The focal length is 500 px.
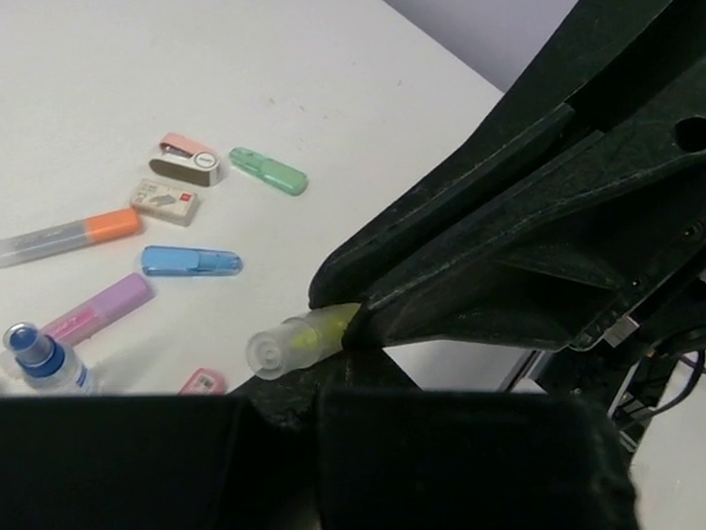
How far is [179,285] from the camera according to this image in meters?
0.444

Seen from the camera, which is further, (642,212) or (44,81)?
(44,81)

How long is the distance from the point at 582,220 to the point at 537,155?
0.023 metres

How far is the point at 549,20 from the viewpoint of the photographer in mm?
629

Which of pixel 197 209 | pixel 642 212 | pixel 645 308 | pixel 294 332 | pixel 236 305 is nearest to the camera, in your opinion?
pixel 294 332

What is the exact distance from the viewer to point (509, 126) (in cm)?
10.9

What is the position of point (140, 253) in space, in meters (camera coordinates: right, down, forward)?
(-0.193, -0.011, 0.451)

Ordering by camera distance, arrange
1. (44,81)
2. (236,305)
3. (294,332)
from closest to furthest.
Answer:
1. (294,332)
2. (236,305)
3. (44,81)

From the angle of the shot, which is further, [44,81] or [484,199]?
[44,81]

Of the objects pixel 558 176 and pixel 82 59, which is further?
pixel 82 59

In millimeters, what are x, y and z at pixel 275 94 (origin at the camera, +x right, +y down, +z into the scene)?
(-92, -203, 589)

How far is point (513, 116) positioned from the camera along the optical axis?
0.361ft

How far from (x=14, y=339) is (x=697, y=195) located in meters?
0.315

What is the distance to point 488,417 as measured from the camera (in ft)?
0.109

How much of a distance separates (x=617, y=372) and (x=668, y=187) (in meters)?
0.441

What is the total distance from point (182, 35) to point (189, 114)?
0.133 m

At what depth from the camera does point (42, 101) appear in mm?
511

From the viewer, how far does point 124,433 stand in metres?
0.033

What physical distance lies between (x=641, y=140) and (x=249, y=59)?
0.590m

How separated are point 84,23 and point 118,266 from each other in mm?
334

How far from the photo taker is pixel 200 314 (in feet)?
1.427

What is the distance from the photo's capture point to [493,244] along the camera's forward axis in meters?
0.099

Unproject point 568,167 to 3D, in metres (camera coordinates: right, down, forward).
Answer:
(0.044, -0.020, 0.100)
